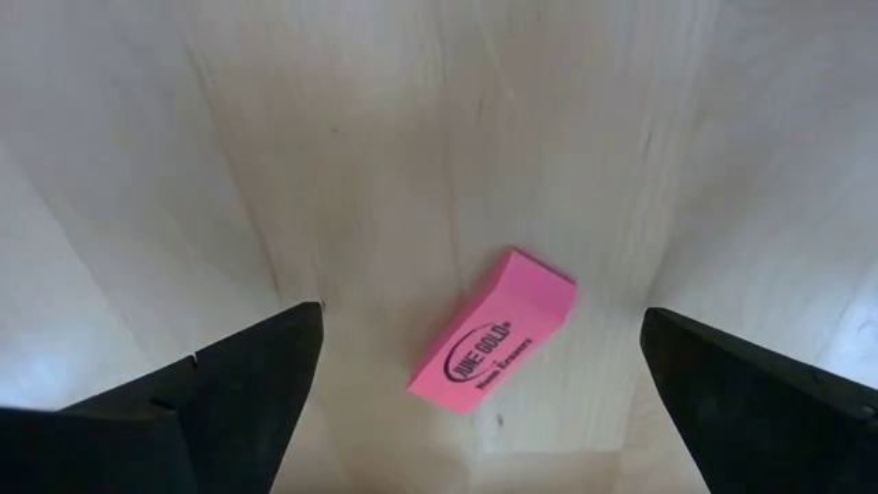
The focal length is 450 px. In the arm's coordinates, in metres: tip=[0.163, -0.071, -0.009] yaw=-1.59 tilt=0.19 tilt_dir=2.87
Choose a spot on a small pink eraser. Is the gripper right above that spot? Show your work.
Small pink eraser: pixel (490, 347)
Where the gripper would land: (484, 329)
Error right in the picture ~ 0.002 m
Error up in the picture ~ -0.005 m
Picture right, in the arm's axes = (cos(yaw), sin(yaw)) = (cos(-1.59), sin(-1.59)) = (-0.019, -1.000)
Picture up, in the arm's axes = (-sin(yaw), cos(yaw)) = (1.000, -0.019)
Move = error right * picture right + error up * picture up = 0.002 * (-0.019, -1.000) + (-0.005) * (1.000, -0.019) = (-0.005, -0.002) m
Goal = tip + move = (0.163, -0.071) + (-0.005, -0.002) = (0.158, -0.073) m
Distance to move = sqrt((-0.005)**2 + (-0.002)**2) = 0.005 m
Lined up (within 0.02 m)? 0.005 < 0.02, so yes
